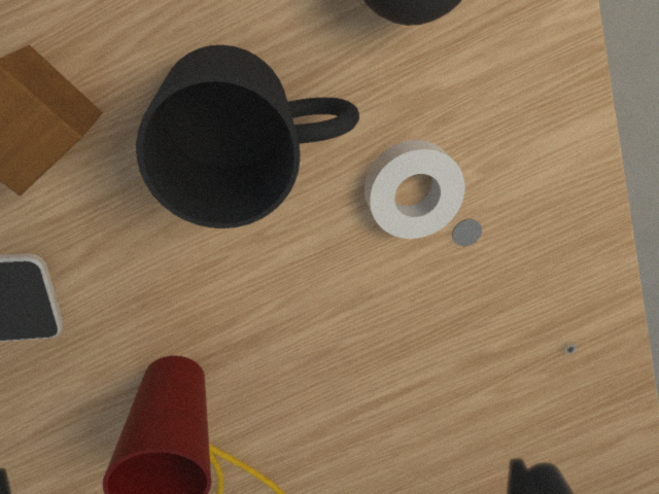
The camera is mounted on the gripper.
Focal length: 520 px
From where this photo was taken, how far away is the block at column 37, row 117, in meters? about 0.265m
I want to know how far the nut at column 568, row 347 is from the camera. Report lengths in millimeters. about 466mm
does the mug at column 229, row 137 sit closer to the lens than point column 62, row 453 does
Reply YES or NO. YES
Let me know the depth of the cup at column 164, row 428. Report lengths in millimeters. about 342mm
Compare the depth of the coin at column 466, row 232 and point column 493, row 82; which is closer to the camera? point column 493, row 82
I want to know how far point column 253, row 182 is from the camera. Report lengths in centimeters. about 31.2cm
